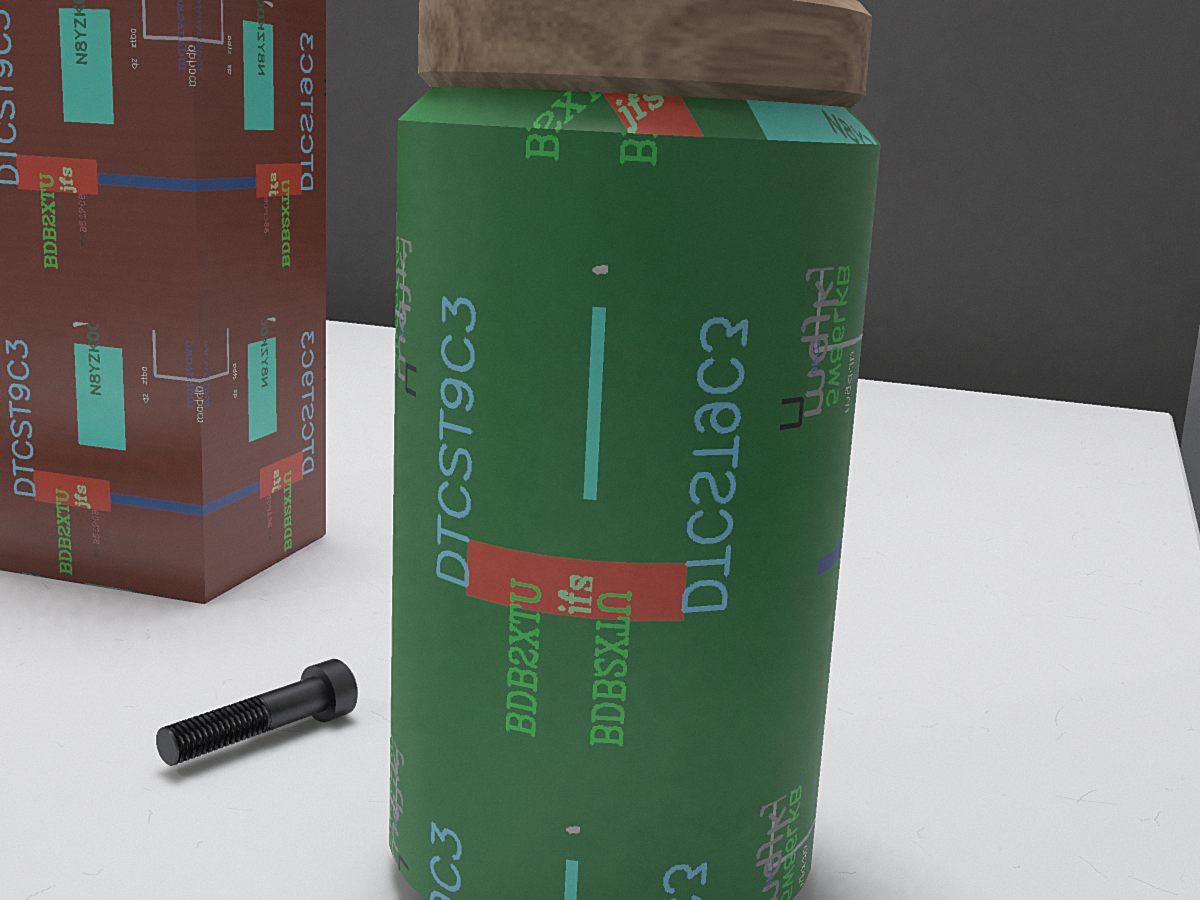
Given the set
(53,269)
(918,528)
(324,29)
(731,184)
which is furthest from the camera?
(918,528)

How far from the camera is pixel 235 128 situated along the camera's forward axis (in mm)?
336

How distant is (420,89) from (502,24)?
68.2cm

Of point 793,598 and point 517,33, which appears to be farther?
point 793,598

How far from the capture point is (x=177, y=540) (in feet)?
1.14

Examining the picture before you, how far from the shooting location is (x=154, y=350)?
33.6 cm

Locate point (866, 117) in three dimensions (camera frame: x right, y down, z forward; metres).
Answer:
(0.148, -0.185, 0.742)

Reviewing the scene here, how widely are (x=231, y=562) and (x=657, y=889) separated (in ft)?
0.64

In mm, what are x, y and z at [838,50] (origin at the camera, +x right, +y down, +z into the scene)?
(33, -55, 184)

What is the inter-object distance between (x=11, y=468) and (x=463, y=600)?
213 mm

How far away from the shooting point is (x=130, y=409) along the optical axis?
1.123ft

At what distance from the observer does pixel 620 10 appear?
0.563ft

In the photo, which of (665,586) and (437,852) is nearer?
(665,586)

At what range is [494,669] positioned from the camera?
0.20 metres

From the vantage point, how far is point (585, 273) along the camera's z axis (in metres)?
0.18

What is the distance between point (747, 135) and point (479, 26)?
3.9 centimetres

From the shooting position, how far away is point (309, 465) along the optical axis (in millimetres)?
394
